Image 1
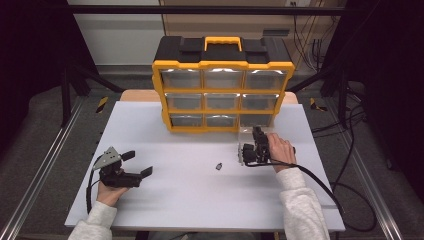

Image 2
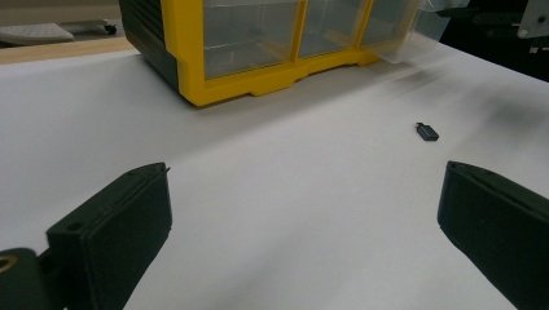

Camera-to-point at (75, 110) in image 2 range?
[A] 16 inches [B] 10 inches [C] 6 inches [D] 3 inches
B
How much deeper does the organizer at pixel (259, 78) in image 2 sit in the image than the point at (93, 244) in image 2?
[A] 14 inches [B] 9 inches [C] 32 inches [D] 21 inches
B
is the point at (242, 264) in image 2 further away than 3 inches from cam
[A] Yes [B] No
A
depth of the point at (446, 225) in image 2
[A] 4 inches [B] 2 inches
A
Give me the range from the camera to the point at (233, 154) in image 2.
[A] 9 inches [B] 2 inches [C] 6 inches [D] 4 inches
A
